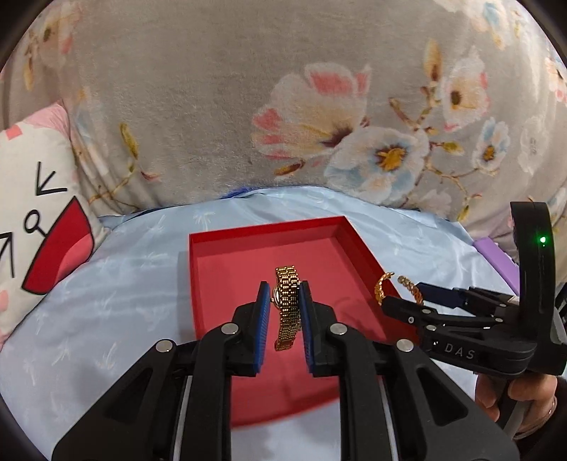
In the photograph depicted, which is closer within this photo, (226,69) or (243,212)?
(226,69)

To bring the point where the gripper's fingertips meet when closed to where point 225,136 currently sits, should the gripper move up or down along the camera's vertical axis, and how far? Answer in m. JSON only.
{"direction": "up", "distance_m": 0.184}

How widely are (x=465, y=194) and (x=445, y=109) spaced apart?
0.275 m

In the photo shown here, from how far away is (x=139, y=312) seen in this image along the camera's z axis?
0.752 feet

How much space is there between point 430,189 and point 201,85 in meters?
0.516

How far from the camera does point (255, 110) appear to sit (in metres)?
0.288

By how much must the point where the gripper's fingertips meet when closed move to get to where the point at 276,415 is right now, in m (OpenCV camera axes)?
(-0.007, 0.156, 0.034)

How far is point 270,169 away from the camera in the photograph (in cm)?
37.6

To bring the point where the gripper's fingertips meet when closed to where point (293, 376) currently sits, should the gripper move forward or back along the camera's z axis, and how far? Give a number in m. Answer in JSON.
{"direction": "forward", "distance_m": 0.070}

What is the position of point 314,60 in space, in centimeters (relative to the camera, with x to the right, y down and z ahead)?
(4.3, -23.6, 23.3)

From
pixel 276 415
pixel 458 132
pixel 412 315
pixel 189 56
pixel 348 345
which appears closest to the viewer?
pixel 348 345

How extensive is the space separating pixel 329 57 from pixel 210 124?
0.204 m

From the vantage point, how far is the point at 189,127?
0.960ft

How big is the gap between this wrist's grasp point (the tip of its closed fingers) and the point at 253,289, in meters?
0.167

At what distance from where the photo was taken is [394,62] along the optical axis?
22.6cm

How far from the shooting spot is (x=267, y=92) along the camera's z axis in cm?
26.8

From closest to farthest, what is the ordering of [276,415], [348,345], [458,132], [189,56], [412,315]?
[348,345], [412,315], [276,415], [189,56], [458,132]

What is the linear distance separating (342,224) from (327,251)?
1.99 inches

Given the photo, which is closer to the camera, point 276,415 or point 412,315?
point 412,315

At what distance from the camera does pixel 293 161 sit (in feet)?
1.201

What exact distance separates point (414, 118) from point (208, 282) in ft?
1.418

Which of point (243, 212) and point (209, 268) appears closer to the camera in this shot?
point (209, 268)

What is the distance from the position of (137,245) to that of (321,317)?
1.088 feet

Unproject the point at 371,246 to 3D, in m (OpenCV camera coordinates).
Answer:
(0.155, 0.030, 0.363)

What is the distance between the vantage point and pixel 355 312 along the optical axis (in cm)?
27.0

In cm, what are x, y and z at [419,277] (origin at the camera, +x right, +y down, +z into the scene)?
(25.4, 8.8, 34.3)

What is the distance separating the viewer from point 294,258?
0.333 meters
